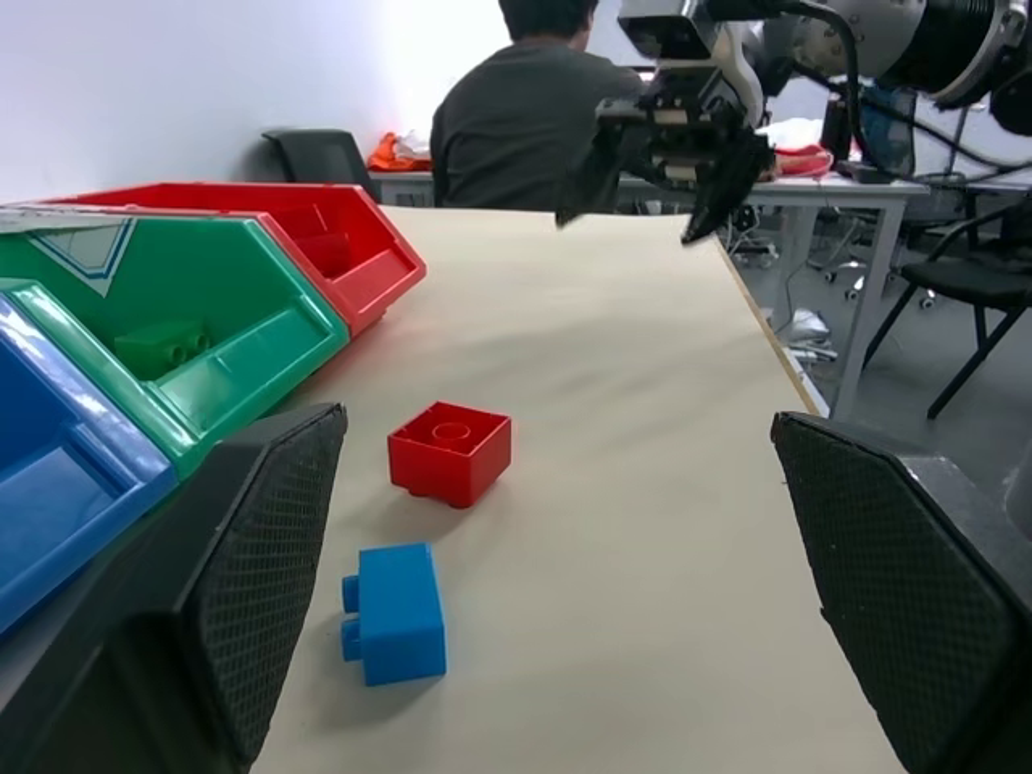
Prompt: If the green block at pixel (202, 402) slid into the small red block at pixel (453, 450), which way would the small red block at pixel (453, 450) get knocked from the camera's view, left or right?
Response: right

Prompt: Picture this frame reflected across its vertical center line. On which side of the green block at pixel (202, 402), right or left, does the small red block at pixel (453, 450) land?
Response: left

